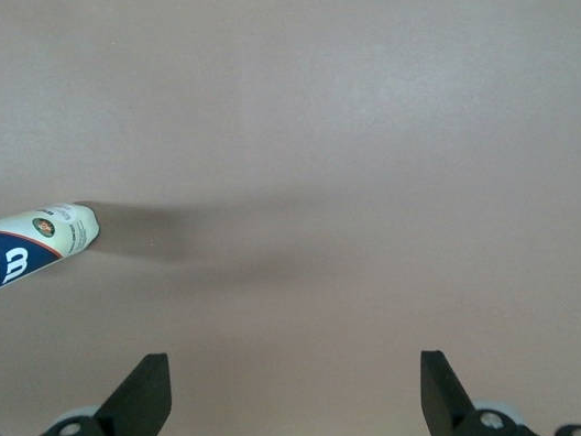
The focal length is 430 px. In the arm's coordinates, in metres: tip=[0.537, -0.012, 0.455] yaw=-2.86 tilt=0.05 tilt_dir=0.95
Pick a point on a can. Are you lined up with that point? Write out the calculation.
Can: pixel (11, 247)
Going straight down, the gripper lands at: (325, 198)
Gap right in the image: about -0.334 m
Gap up in the image: about -0.026 m
Image right, in the arm's axes = (cos(yaw), sin(yaw)) = (cos(-2.86), sin(-2.86)) = (-0.961, -0.278)
Image up, in the arm's axes = (-sin(yaw), cos(yaw)) = (0.278, -0.961)
Move = gap right * image right + gap up * image up = -0.334 * (-0.961, -0.278) + (-0.026) * (0.278, -0.961) = (0.314, 0.118) m
New position = tip + move = (0.537, -0.012) + (0.314, 0.118) = (0.851, 0.106) m
Distance to move = sqrt(0.314^2 + 0.118^2) = 0.335 m
Lined up (within 0.02 m)? 0.335 >= 0.02, so no
